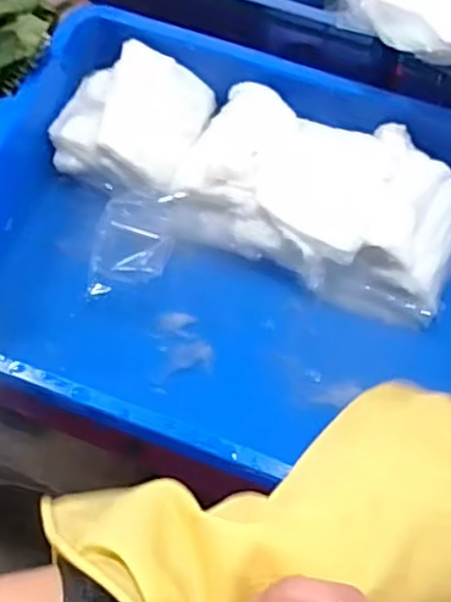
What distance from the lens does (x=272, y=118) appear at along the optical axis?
73.8cm

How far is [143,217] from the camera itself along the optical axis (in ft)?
2.431

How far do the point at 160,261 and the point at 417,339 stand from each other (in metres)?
0.274

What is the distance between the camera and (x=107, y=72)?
0.792 m

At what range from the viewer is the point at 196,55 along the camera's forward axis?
0.784 m

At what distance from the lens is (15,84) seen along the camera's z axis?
750mm

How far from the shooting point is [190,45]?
78.2 cm

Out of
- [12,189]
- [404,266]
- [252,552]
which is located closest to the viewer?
[252,552]

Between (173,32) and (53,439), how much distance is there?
1.724 ft

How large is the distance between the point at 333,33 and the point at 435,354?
332mm

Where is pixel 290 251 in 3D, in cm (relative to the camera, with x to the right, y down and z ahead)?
(6.4, -4.5, 70.4)

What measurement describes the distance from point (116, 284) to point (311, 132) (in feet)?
0.795

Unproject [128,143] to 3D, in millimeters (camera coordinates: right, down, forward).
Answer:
(-93, -149, 741)

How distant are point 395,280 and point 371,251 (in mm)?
38

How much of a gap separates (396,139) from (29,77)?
364 millimetres

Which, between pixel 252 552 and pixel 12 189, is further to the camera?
pixel 12 189

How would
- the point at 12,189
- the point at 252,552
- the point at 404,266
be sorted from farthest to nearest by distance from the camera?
the point at 12,189 > the point at 404,266 > the point at 252,552

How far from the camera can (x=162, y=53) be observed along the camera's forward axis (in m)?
0.785

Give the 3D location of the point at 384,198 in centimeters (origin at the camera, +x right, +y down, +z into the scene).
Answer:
(15.1, -9.3, 68.7)

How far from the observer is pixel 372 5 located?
0.680m

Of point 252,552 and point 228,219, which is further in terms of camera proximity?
point 228,219

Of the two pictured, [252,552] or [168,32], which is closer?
[252,552]

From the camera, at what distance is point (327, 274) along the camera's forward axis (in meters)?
0.704
